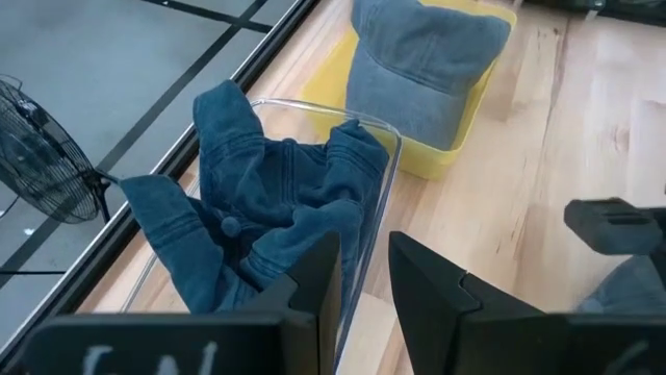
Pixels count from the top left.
Aligning with the hat located at (429, 47). Lateral correction? Vertical correction?
Right by 9.0 centimetres / up by 7.8 centimetres
Quick one: depth of the yellow bin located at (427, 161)?
36.7 centimetres
To grab the yellow bin, do I steer left or right?
Right
Work out how far the hat located at (429, 47) is from the camera's viewpoint.
36.3 centimetres
